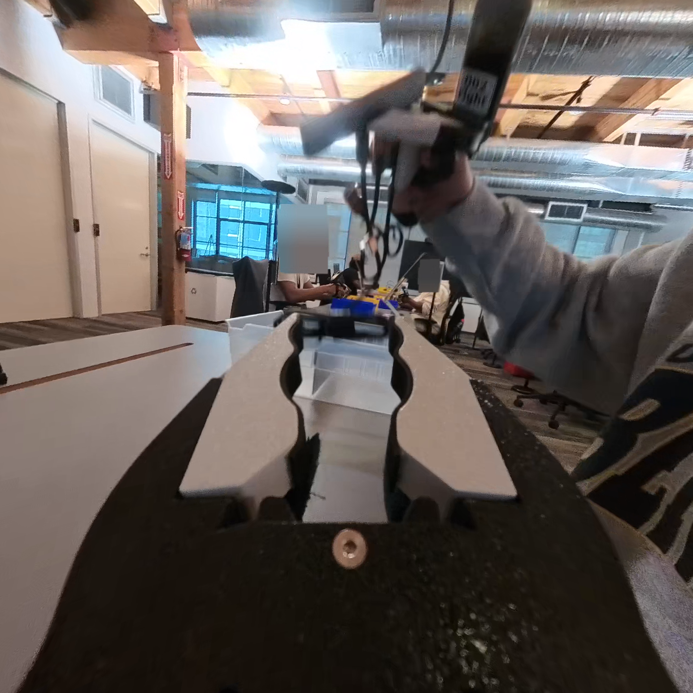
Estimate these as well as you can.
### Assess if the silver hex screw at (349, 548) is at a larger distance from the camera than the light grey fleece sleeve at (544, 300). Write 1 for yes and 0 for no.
0

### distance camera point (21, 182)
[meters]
It's about 2.971 m away.

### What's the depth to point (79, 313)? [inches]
144.7 in from the camera.

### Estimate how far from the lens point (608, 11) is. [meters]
Estimated at 1.804 m.

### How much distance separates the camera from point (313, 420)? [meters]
Somewhere near 0.382 m.

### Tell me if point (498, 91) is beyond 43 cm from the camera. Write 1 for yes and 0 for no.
0

